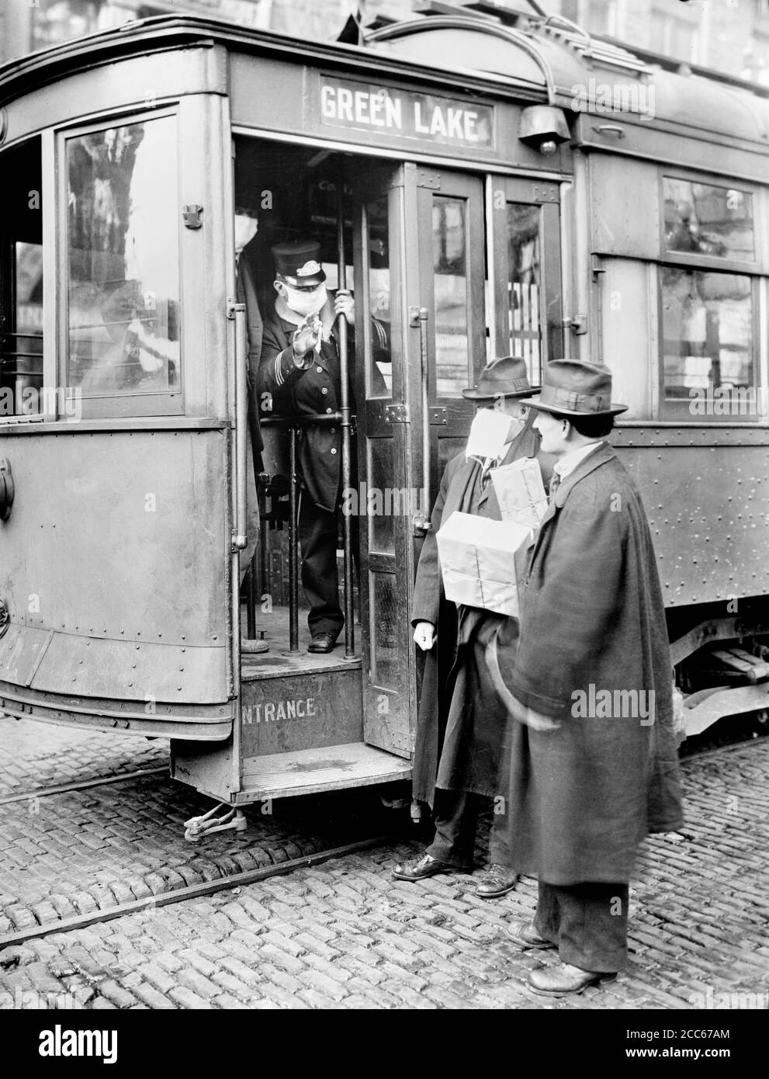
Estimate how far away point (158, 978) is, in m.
3.541
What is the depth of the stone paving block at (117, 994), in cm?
342.0
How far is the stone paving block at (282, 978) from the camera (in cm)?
354.5
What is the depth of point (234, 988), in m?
3.486
